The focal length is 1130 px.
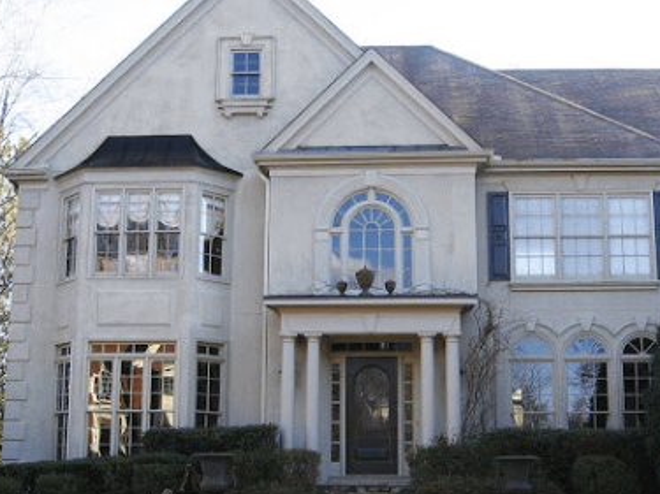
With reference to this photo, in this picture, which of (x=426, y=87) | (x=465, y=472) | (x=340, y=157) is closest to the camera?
(x=465, y=472)

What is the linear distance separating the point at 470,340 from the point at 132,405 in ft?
20.8

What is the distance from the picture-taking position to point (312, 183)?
2100 cm

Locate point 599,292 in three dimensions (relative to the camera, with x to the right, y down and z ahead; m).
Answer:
(5.04, 0.86, 21.05)

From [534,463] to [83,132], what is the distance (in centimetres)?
1106

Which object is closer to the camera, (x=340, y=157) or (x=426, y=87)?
(x=340, y=157)

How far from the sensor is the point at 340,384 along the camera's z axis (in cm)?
2105

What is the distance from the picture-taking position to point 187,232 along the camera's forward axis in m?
21.3

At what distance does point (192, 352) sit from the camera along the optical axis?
20.9 metres

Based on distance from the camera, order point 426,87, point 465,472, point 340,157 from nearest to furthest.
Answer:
point 465,472
point 340,157
point 426,87

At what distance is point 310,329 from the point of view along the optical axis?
19.9 m

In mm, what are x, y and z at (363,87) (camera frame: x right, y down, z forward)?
(628, -3001, 21243)

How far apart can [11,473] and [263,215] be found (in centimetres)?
672

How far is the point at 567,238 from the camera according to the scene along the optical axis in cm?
2128

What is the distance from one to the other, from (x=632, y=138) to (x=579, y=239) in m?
2.28

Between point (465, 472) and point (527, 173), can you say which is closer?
point (465, 472)

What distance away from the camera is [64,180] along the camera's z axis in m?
22.2

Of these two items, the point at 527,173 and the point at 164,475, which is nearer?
the point at 164,475

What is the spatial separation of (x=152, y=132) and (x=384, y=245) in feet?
17.5

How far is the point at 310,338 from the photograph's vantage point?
19938 millimetres

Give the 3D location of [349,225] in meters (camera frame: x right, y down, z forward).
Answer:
(0.36, -0.39, 20.88)

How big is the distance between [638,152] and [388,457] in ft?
24.3

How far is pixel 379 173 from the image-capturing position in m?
20.9
